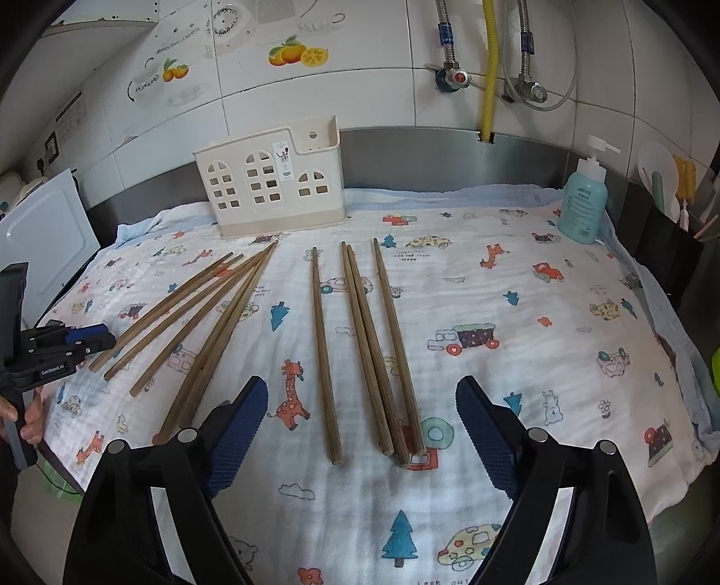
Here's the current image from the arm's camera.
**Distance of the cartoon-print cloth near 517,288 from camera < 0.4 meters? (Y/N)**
Y.

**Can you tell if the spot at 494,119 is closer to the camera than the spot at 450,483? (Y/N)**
N.

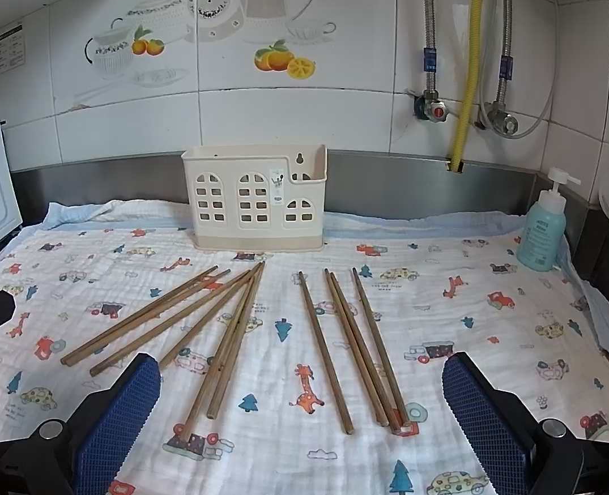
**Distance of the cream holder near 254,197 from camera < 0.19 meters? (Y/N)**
N.

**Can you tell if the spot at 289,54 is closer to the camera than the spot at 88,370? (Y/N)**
N.

